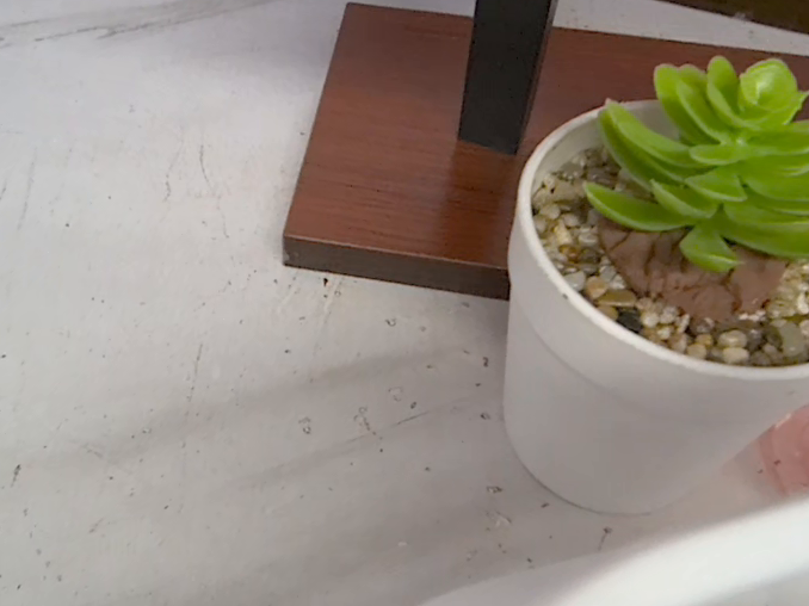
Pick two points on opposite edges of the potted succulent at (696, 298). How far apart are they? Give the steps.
Actual span ≈ 9.1 cm
Edges: (567, 122), (783, 416)
Span in the image = sqrt((783 - 567)^2 + (416 - 122)^2) = 365 px
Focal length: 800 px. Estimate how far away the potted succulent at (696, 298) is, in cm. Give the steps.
Distance = focal length * actual span / span in the image = 800 * 9.1 / 365 = 19.9 cm
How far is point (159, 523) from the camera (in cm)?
25.6
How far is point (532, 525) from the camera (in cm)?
25.6
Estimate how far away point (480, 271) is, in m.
0.299
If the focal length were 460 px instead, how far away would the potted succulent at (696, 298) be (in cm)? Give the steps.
Distance = focal length * actual span / span in the image = 460 * 9.1 / 365 = 11.5 cm
